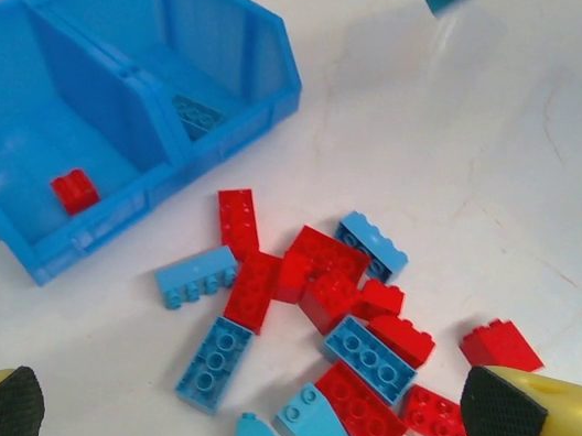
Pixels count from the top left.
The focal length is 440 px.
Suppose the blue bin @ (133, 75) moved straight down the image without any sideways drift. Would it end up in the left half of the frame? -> yes
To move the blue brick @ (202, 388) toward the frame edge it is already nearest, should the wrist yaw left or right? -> right
